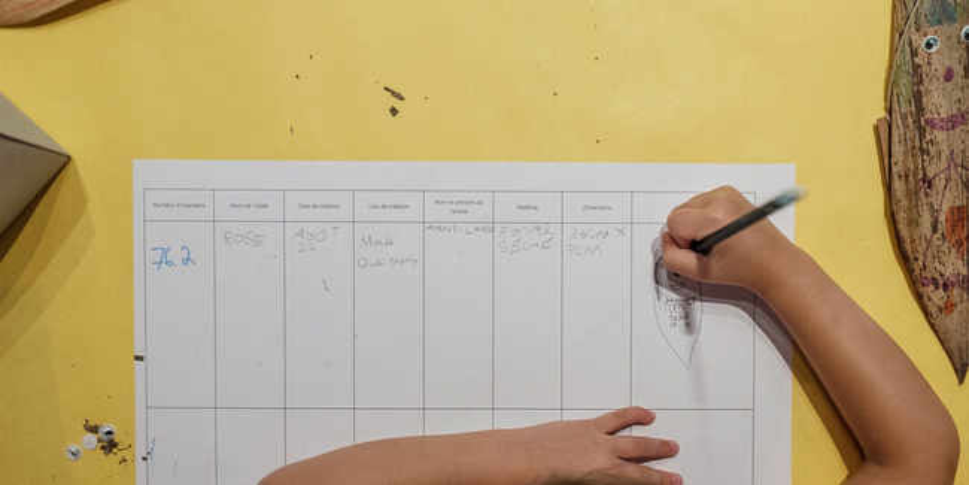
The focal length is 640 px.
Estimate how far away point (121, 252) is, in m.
0.441
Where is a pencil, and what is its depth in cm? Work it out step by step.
Location: (747, 220)
Edge pixels: (693, 251), (802, 188)
Size in the image = sqrt((802 - 693)^2 + (251 - 188)^2) = 126 px
Physical size ≈ 7.5 cm
Distance = focal length * physical size / size in the image = 640 * 7.5 / 126 = 38.1 cm
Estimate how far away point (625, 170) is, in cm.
44.0
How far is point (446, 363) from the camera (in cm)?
44.2
